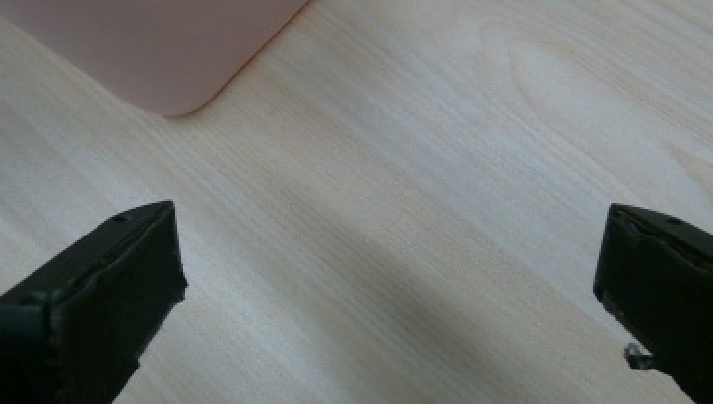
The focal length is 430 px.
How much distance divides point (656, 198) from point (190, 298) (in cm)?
17.1

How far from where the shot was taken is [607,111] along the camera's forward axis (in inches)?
6.33

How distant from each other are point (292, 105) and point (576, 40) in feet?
0.376

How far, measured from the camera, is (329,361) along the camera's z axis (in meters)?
0.148

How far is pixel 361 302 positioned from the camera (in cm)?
15.1

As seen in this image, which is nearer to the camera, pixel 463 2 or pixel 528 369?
pixel 528 369

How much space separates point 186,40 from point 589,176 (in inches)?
5.84

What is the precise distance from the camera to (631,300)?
84 millimetres

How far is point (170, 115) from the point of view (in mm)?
164

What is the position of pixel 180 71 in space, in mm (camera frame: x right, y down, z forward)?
(-61, -45, 145)

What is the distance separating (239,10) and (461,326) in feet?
0.437

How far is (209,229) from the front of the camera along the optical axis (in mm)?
159

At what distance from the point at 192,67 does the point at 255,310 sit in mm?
88

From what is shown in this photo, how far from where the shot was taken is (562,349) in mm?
145

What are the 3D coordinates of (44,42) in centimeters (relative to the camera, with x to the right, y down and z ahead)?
(-8.7, -4.5, 11.6)

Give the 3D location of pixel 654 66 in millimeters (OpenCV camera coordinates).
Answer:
(115, -52, 163)

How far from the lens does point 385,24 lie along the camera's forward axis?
173 mm

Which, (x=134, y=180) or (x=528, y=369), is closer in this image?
(x=528, y=369)

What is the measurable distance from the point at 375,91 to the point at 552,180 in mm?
74

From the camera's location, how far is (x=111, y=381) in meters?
0.066
